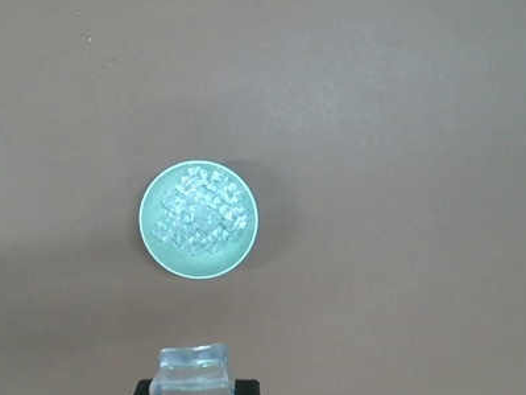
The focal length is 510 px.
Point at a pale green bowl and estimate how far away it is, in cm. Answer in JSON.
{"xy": [152, 247], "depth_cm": 58.9}
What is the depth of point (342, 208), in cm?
61.6
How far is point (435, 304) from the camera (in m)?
0.627
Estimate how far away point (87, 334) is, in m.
0.649
